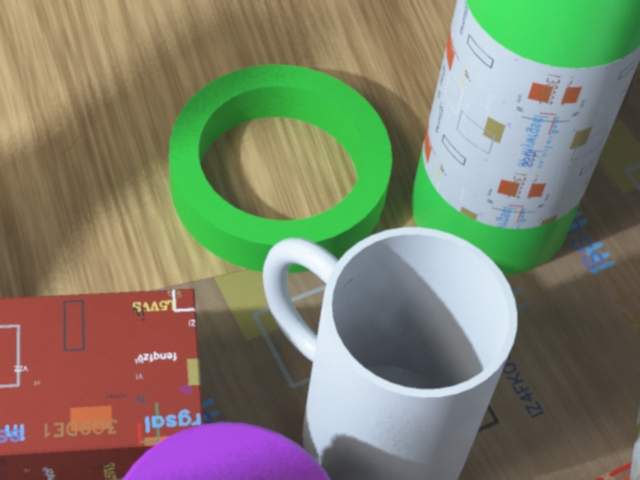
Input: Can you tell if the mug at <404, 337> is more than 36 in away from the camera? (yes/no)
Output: no
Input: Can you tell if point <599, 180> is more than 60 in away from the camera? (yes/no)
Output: no
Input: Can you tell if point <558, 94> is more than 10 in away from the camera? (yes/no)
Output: yes
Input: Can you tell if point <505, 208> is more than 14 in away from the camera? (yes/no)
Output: yes
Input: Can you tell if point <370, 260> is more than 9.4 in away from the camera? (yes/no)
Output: yes
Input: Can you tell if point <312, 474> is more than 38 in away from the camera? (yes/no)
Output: no
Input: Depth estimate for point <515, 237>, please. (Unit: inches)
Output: ~24.8 in
